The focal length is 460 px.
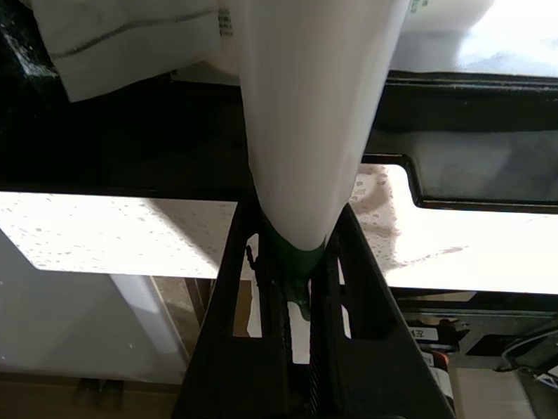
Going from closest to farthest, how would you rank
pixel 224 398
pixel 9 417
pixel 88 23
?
pixel 224 398, pixel 88 23, pixel 9 417

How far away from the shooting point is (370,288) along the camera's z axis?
96 mm

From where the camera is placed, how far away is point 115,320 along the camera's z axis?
0.818 metres

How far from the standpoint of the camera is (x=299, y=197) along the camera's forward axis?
9.0cm

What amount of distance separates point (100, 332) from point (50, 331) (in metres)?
0.099

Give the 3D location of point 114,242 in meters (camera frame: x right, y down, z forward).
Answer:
(-0.092, 0.018, 0.250)

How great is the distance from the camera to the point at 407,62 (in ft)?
0.420

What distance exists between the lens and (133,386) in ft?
3.754

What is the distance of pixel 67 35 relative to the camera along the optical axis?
99mm

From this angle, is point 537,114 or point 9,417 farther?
point 9,417

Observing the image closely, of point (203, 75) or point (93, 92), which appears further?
point (203, 75)

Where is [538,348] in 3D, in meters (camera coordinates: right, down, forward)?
(0.240, 0.129, 0.431)

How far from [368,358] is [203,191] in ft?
0.219

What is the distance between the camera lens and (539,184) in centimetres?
12.9

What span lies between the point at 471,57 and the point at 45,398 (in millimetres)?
1336

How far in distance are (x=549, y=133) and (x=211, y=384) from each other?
11.9cm

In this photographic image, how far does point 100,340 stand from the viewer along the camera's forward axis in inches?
35.01

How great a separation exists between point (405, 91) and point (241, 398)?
105mm

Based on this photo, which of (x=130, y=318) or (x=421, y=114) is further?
(x=130, y=318)

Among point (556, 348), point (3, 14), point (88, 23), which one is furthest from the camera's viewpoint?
point (556, 348)

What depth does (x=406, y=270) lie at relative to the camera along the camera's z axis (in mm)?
267

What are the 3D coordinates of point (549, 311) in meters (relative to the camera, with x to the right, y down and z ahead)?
(0.215, 0.081, 0.372)

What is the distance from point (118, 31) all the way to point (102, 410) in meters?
1.227
